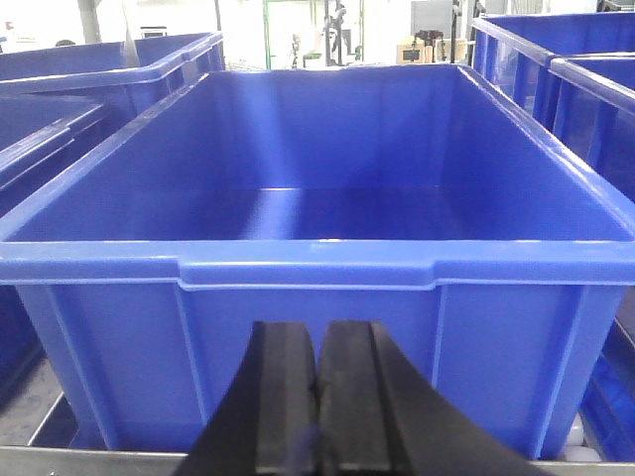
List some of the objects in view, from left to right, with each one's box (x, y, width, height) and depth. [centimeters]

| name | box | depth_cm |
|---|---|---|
| blue plastic bin | [0, 65, 635, 393] | 66.7 |
| blue plastic bin | [0, 33, 224, 99] | 89.3 |
| blue plastic bin | [0, 95, 104, 303] | 43.3 |
| blue plastic bin | [473, 13, 162, 117] | 85.2 |
| blue plastic bin | [551, 55, 84, 145] | 55.5 |

